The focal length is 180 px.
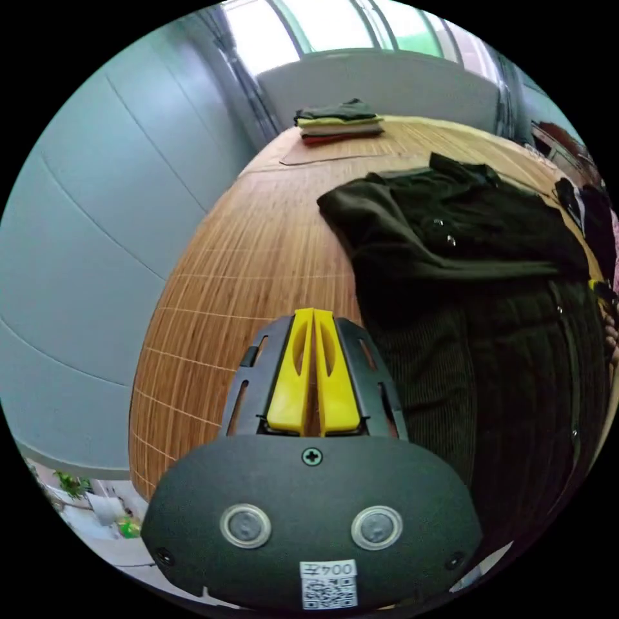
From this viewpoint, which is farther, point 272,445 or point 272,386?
point 272,386

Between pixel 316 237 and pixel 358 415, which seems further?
pixel 316 237

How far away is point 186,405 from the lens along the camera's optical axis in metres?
0.156

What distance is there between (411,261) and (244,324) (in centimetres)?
18.1

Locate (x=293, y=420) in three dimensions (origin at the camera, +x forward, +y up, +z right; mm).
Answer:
(62, -40, -7)

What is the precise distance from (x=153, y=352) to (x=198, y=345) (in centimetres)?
7.7

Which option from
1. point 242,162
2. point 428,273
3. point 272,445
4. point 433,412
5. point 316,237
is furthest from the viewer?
point 242,162

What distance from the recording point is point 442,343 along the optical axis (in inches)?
4.99

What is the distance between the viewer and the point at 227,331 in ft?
0.629

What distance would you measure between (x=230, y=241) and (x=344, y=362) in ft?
0.853

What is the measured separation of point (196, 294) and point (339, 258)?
19.0cm

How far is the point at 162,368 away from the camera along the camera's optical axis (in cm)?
17.3

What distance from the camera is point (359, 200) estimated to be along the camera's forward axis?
19.6 centimetres

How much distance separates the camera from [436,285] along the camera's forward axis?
0.470 feet

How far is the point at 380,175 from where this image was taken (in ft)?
0.779

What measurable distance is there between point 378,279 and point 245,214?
26.5cm

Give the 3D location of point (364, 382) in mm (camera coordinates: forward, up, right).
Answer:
(75, -29, 23)

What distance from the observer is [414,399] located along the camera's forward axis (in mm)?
117

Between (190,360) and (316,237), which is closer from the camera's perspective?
(190,360)

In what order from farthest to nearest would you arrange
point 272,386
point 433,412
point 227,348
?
point 227,348
point 433,412
point 272,386

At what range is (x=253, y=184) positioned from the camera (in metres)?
0.338

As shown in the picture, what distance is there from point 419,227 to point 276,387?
0.686 ft

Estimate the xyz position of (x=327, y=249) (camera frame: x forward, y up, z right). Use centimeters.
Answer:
(21.7, 8.1, 2.0)
